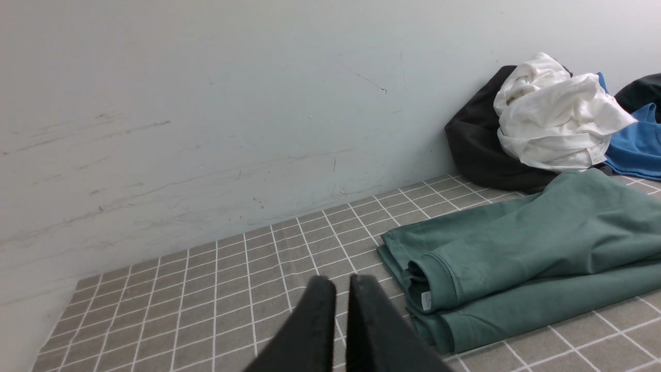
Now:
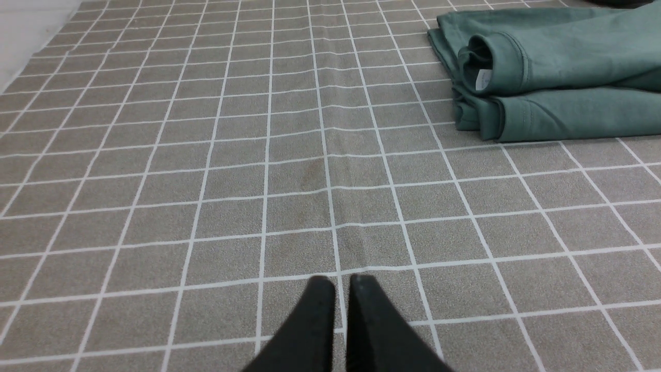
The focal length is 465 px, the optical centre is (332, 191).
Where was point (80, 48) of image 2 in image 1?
[82, 332]
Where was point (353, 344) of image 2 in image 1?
on the gripper
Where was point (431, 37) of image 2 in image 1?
[380, 254]
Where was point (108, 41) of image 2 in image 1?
[106, 318]
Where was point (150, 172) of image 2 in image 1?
out of view
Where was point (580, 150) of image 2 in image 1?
[521, 346]
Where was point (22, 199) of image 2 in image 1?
out of view
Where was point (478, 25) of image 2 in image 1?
[415, 236]
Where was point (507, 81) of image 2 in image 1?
[445, 300]
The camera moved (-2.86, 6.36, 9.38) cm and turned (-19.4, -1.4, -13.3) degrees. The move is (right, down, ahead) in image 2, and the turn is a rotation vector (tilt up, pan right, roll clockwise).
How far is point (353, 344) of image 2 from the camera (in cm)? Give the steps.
Same point in image 1: it moves with the camera, so can't triangulate
Depth ≈ 10.3 cm
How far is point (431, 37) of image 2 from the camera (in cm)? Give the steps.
Same point in image 1: (380, 254)
Lens distortion: small
Corrected for the turn = (380, 254) rotated by (19.4, 1.4, 13.3) degrees = (394, 107)
Parallax in y = 107 − 37 = 70 px
Pixels from centre = 107 − 191 = -84 px
Depth = (focal length × move down − pixels from centre × move ahead) / parallax = (465 × 6.36 − (-84) × 9.38) / 70 = (2957.4 − (-787.92)) / 70 = 3745.32 / 70 = 53.5 cm
